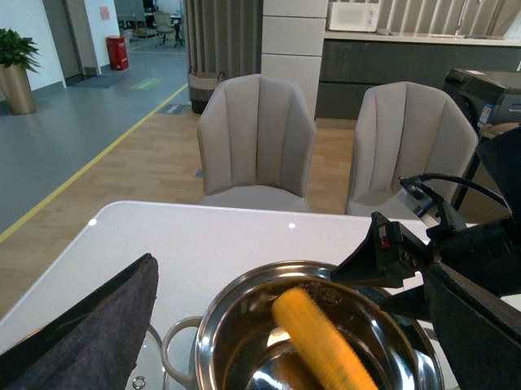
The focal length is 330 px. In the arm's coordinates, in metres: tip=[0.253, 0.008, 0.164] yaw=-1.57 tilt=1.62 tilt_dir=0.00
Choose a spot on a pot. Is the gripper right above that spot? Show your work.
Pot: at (236, 284)
Going straight down, the gripper lands: below the picture
Offset right in the picture ≈ -0.029 m
Offset up in the picture ≈ 0.219 m
Picture right, in the arm's axes = (cos(yaw), sin(yaw)) = (cos(-1.57), sin(-1.57)) = (0.001, -1.000)
Picture up, in the arm's axes = (-sin(yaw), cos(yaw)) = (1.000, 0.001)
Move = offset right × picture right + offset up × picture up = -0.029 × (0.001, -1.000) + 0.219 × (1.000, 0.001) = (0.219, 0.029) m
Goal = tip + move = (0.253, 0.008) + (0.219, 0.029) = (0.472, 0.037) m
Length of the move = √(0.219² + 0.029²) = 0.221 m
Lined up (within 0.02 m)? 0.221 ≥ 0.02, so no
